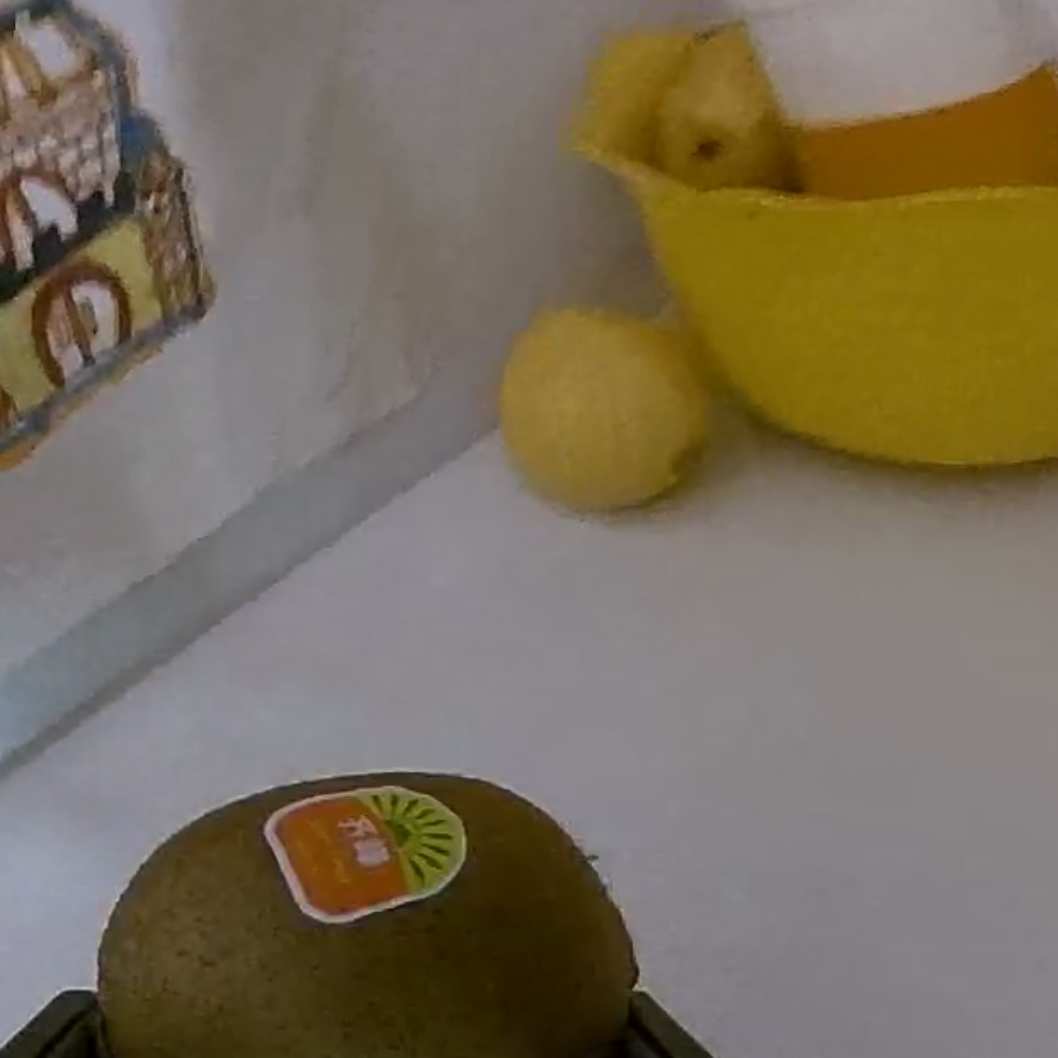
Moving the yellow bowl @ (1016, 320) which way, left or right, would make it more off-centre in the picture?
right
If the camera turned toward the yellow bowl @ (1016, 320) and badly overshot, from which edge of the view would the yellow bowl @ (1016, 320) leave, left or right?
left
